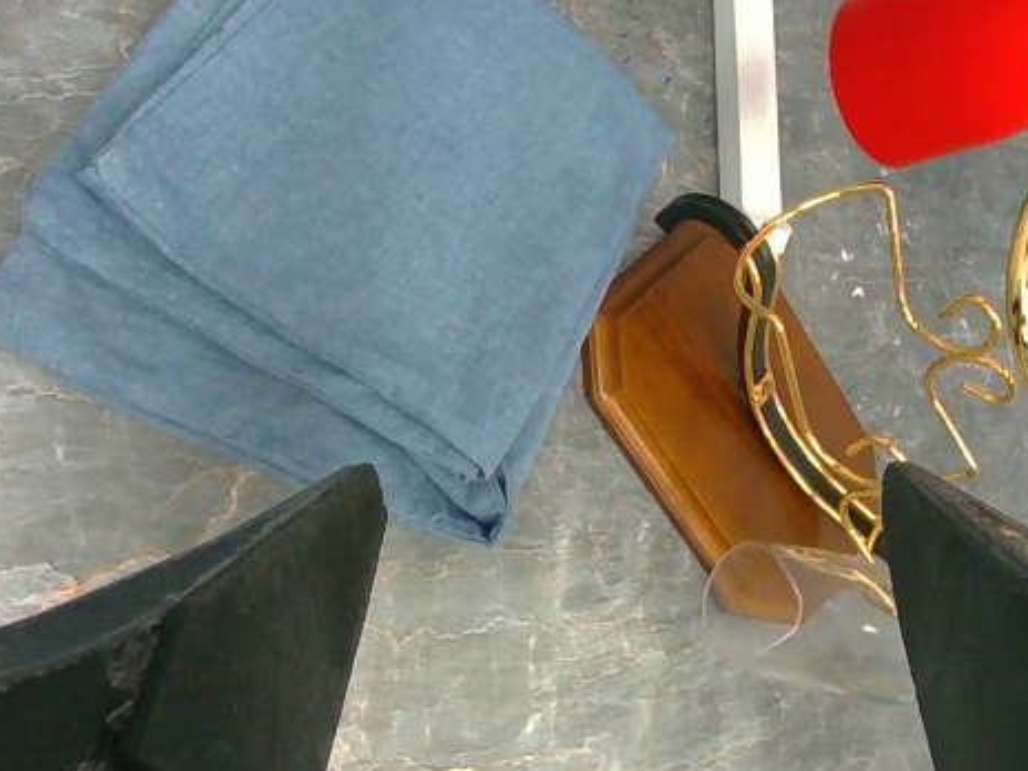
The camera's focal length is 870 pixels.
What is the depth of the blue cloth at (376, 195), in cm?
33.5
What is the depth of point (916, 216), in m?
0.58
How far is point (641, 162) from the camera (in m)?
0.43
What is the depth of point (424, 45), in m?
0.37
